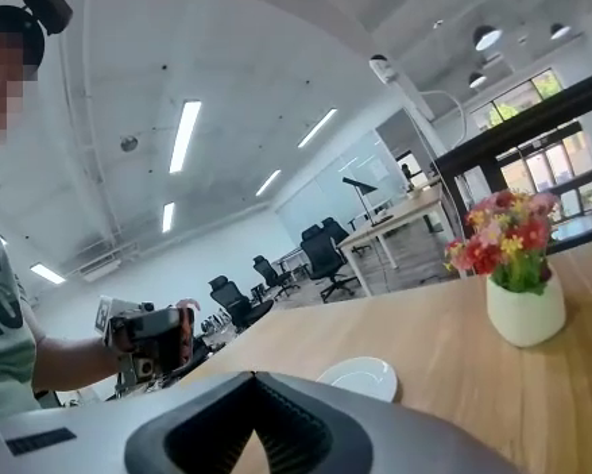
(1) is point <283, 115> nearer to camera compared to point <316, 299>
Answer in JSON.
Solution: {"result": false}
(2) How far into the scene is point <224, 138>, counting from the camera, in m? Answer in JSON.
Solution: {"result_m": 3.97}
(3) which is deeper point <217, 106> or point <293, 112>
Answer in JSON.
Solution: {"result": "point <293, 112>"}
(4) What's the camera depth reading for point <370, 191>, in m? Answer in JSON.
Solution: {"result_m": 1.84}
